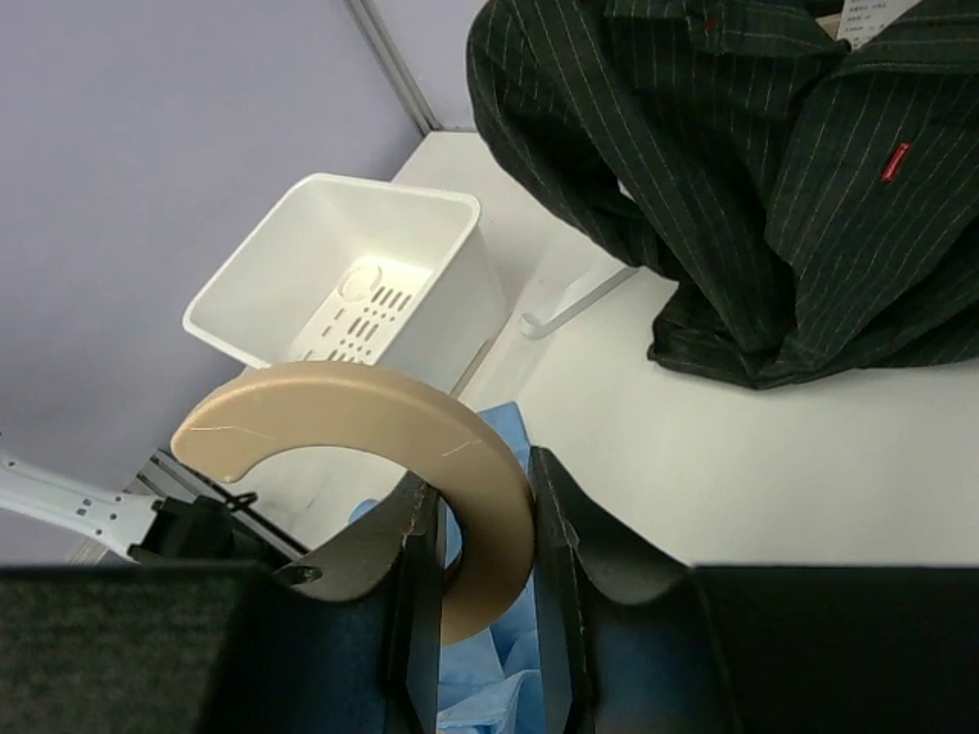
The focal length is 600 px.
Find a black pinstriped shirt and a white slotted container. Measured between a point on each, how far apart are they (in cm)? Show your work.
Black pinstriped shirt: pixel (797, 168), depth ≈ 39.5 cm
White slotted container: pixel (358, 271), depth ≈ 90.4 cm
Difference in the image plane ≈ 40.8 cm
Depth difference = 90.4 − 39.5 = 50.9 cm
Total distance = √(difference in the image plane² + depth difference²) = √(40.8² + 50.9²) = 65.2 cm
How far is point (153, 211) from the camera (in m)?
0.800
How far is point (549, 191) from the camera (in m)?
0.454
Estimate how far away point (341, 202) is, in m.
0.835
